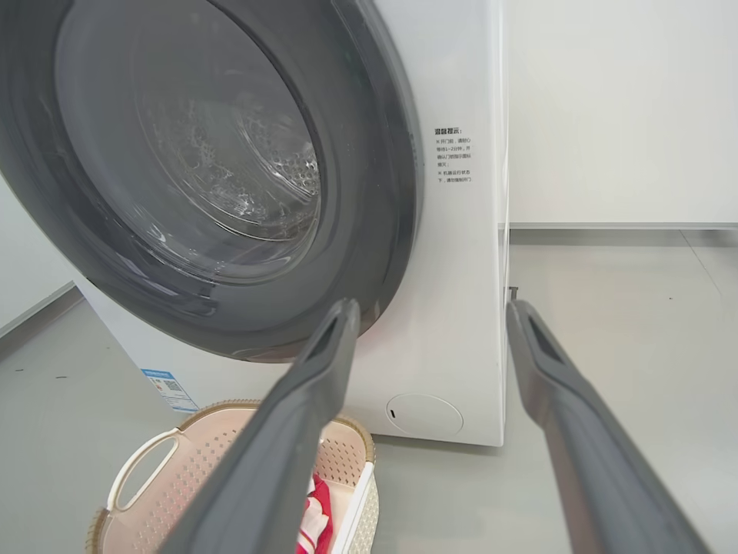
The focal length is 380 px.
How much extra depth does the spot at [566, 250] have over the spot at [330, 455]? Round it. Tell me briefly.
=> I'd say 47 cm.
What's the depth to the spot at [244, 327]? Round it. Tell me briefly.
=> I'd estimate 45 cm.
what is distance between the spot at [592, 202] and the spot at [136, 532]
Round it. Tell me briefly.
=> I get 105 cm.
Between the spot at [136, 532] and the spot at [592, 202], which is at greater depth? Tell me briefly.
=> That's the spot at [592, 202].
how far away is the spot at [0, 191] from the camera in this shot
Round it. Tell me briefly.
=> I'd estimate 98 cm.
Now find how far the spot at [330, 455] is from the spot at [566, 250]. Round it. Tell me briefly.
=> Estimated: 82 cm.
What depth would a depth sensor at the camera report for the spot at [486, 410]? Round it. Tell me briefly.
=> 47 cm, roughly.
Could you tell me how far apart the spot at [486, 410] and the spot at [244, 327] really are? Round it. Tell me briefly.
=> Straight line: 32 cm.
